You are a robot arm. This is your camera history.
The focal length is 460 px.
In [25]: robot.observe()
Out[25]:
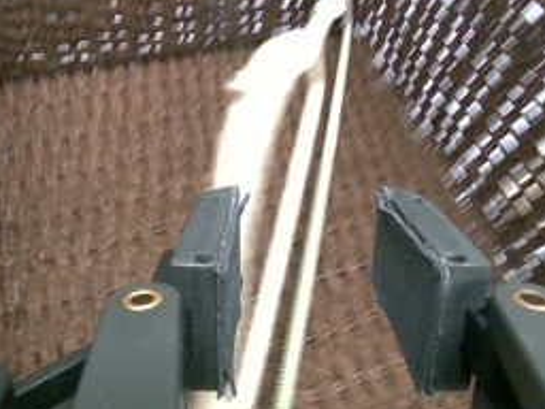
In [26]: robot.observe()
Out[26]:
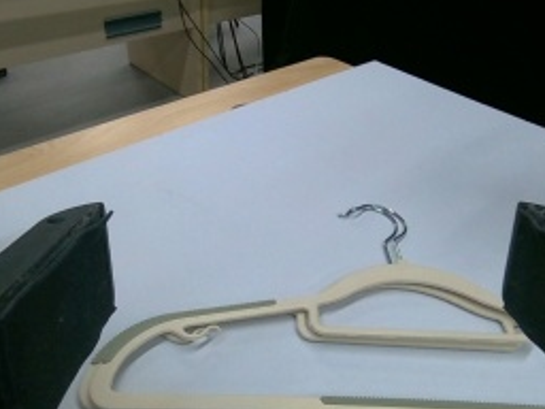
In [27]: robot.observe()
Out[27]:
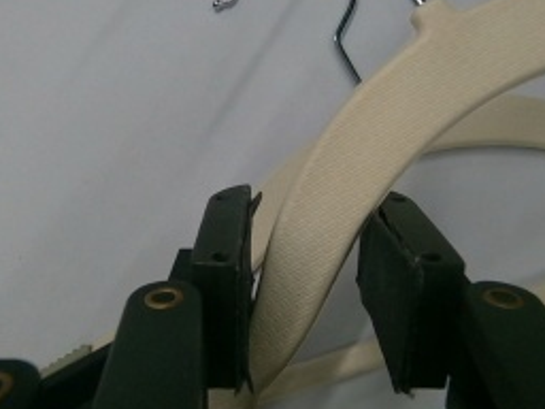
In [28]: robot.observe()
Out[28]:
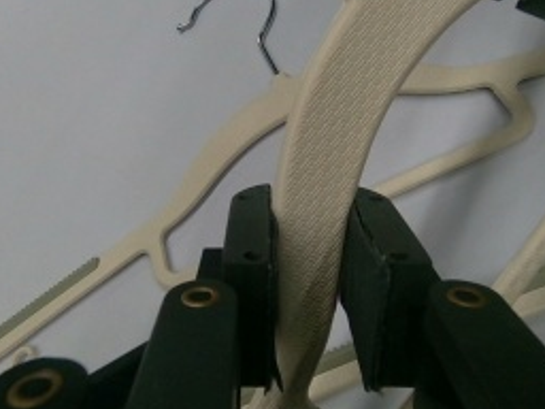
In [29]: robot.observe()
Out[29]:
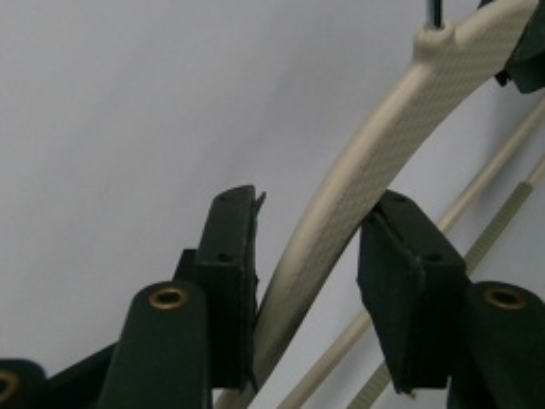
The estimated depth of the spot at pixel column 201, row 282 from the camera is 0.080 metres.
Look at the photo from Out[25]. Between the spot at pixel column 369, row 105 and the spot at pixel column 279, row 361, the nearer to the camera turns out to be the spot at pixel column 279, row 361.
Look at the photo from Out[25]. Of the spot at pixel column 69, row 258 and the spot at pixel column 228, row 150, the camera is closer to the spot at pixel column 69, row 258.
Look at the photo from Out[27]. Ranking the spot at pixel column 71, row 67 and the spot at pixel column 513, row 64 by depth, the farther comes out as the spot at pixel column 71, row 67.
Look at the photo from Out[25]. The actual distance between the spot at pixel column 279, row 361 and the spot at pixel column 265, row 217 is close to 0.078 metres.
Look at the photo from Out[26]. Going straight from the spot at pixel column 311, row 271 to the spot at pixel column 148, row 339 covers 0.134 metres.
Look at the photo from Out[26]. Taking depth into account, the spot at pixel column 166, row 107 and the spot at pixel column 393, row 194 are 0.322 metres apart.
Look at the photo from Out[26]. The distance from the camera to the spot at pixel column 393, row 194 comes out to 0.454 metres.
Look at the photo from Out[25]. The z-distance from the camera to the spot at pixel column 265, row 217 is 0.261 metres.
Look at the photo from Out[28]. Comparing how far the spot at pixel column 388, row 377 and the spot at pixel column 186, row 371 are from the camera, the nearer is the spot at pixel column 186, row 371.
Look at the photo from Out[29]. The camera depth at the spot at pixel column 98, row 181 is 0.245 metres.
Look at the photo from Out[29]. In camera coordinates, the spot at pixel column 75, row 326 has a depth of 0.205 metres.
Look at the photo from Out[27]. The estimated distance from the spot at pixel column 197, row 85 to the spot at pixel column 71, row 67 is 0.053 metres.
